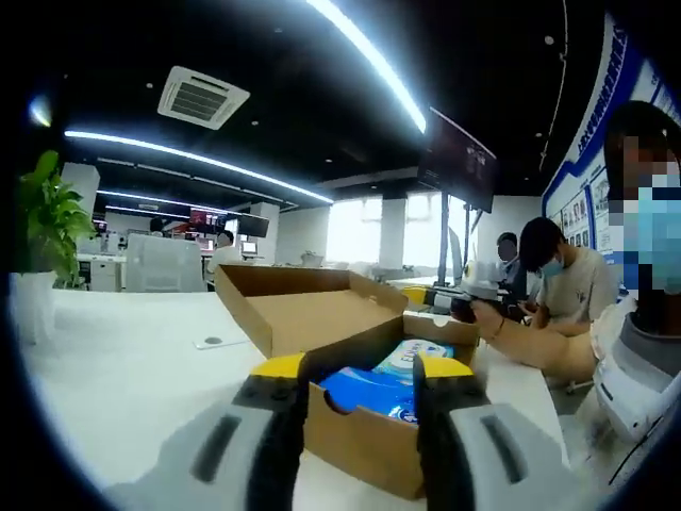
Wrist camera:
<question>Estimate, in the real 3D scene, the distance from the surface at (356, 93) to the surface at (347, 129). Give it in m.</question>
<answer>Around 0.79 m, point to point.</answer>
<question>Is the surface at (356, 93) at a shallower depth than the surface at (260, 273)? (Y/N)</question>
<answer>N</answer>
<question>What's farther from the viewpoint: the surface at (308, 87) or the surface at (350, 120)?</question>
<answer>It would be the surface at (350, 120).</answer>
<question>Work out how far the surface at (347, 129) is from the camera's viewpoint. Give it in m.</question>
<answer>Looks like 2.78 m.</answer>
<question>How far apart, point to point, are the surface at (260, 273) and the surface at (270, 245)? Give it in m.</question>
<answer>5.74 m</answer>
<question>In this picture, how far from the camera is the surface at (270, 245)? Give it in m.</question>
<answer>I'd say 5.64 m.</answer>
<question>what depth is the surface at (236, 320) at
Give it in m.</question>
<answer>Roughly 0.21 m.</answer>
